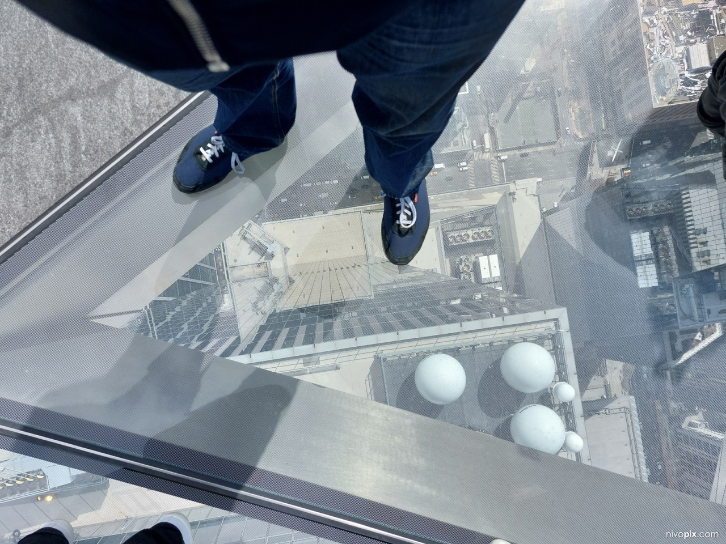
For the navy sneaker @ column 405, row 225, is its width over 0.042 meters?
Yep
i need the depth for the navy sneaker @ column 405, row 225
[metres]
0.964
